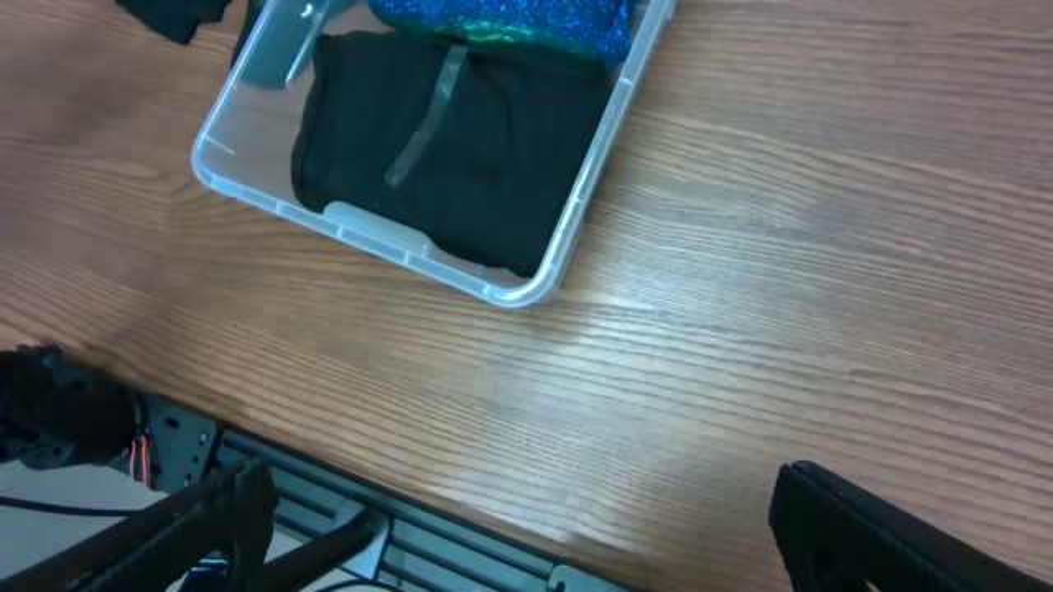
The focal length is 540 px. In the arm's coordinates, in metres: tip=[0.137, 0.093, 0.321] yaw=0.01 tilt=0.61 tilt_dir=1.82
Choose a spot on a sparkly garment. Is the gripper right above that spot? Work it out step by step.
Sparkly garment: at (583, 27)
Where the gripper would land: (594, 407)
Offset right in the image ≈ 0.000 m
Offset up in the image ≈ 0.274 m
Image right, in the arm's axes = (cos(yaw), sin(yaw)) = (cos(0.01), sin(0.01)) = (1.000, 0.010)
Image up, in the arm's axes = (-sin(yaw), cos(yaw)) = (-0.010, 1.000)
Move = offset right × image right + offset up × image up = 0.000 × (1.000, 0.010) + 0.274 × (-0.010, 1.000) = (-0.003, 0.274) m
New position = tip + move = (0.137, 0.093) + (-0.003, 0.274) = (0.134, 0.367) m
Length of the move = √((-0.003)² + 0.274²) = 0.274 m
Lined up (within 0.02 m)? 0.274 ≥ 0.02, so no
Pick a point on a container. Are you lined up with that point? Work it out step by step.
Container: at (242, 147)
Where the gripper would land: (594, 407)
Offset right in the image ≈ -0.255 m
Offset up in the image ≈ 0.193 m
Image right, in the arm's axes = (cos(yaw), sin(yaw)) = (cos(0.01), sin(0.01)) = (1.000, 0.010)
Image up, in the arm's axes = (-sin(yaw), cos(yaw)) = (-0.010, 1.000)
Move = offset right × image right + offset up × image up = -0.255 × (1.000, 0.010) + 0.193 × (-0.010, 1.000) = (-0.257, 0.190) m
New position = tip + move = (0.137, 0.093) + (-0.257, 0.190) = (-0.120, 0.283) m
Length of the move = √((-0.257)² + 0.190²) = 0.320 m
Lined up (within 0.02 m)? 0.320 ≥ 0.02, so no
